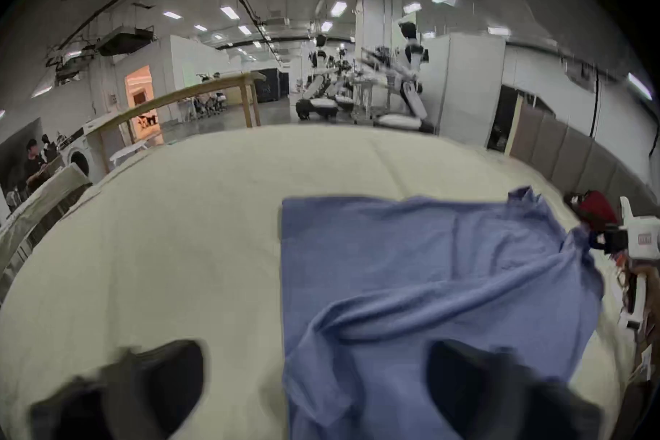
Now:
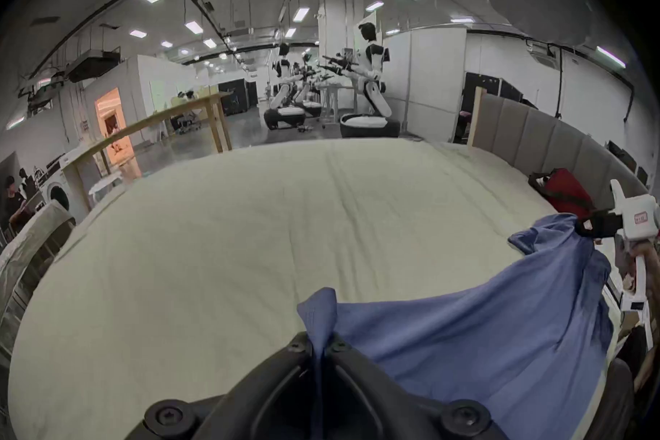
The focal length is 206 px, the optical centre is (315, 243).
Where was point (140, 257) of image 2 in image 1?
[150, 217]
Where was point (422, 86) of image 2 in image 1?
[458, 92]
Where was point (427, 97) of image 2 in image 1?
[462, 103]
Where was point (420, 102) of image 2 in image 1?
[455, 108]
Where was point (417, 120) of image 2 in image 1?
[450, 126]
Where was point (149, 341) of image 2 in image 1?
[142, 320]
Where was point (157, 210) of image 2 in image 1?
[178, 172]
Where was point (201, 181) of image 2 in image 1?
[231, 149]
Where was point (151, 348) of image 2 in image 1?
[143, 331]
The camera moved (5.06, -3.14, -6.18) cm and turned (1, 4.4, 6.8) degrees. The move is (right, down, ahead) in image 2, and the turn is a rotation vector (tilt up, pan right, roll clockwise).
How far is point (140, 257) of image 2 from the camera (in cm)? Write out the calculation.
Match in image 1: (150, 217)
Lens distortion: too large to triangulate
Depth ≈ 30.2 cm
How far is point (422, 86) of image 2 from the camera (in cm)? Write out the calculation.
Match in image 1: (458, 92)
Lens distortion: too large to triangulate
Depth ≈ 212.4 cm
